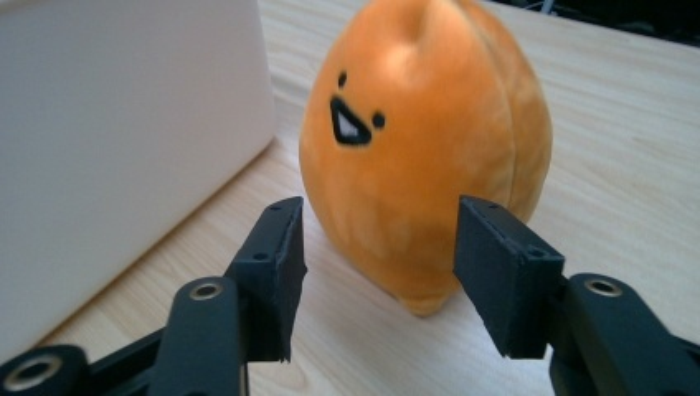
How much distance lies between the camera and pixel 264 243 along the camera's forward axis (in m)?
0.078

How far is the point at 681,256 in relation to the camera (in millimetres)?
221

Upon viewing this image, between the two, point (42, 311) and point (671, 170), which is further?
point (671, 170)

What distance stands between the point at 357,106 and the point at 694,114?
34.3cm

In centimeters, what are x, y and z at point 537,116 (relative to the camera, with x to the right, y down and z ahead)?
(6.8, -2.9, 12.9)

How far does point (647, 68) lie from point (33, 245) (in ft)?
1.642

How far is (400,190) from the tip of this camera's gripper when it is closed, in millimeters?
28

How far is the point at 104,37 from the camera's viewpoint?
0.470ft

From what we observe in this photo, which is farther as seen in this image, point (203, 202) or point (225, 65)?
point (203, 202)

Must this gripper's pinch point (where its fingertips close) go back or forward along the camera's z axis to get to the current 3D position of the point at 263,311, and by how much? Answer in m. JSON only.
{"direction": "back", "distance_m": 0.040}

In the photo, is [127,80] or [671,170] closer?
[127,80]

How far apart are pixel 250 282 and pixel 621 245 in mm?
249

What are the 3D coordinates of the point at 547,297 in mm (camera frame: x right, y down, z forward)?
(40, 20, 71)

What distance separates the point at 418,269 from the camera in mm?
159

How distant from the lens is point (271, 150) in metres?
0.288

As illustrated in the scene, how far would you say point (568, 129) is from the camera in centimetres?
29.8

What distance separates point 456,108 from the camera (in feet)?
0.413

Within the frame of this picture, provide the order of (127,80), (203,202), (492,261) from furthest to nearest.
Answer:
(203,202) → (127,80) → (492,261)

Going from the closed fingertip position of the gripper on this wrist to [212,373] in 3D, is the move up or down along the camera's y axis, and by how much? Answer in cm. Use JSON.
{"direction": "down", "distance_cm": 1.7}

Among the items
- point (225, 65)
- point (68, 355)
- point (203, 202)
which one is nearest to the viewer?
point (68, 355)

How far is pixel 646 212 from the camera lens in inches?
9.58

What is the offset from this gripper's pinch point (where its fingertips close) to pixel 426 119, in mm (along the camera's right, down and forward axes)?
(19, -35, 18)

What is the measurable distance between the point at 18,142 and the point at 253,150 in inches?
5.42

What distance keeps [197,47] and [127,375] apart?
0.551ft

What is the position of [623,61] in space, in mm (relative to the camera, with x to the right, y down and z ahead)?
(279, -138, 362)

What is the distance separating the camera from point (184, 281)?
218 mm

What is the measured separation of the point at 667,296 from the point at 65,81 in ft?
1.044
